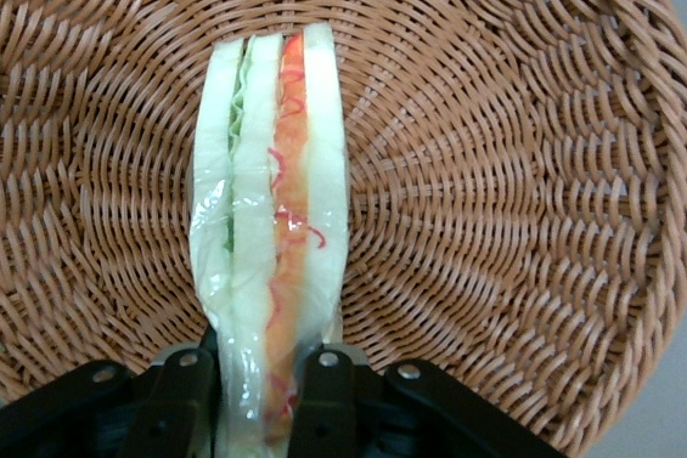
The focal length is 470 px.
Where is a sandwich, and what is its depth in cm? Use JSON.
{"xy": [271, 239], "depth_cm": 12.7}
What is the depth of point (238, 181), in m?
0.134
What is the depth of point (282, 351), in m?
0.116
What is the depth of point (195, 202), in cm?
13.7
